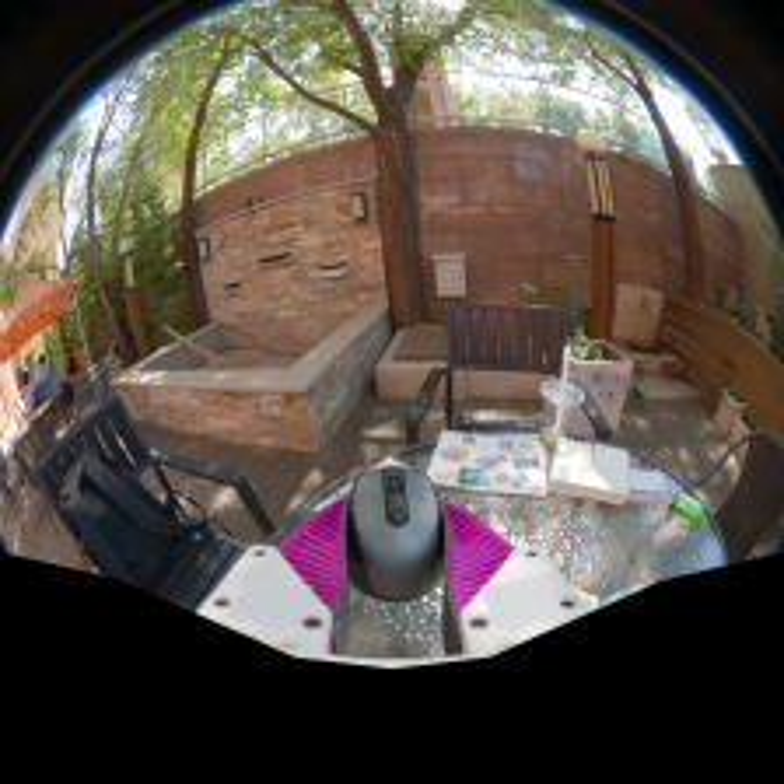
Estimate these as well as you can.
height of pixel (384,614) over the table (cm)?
0.0 cm
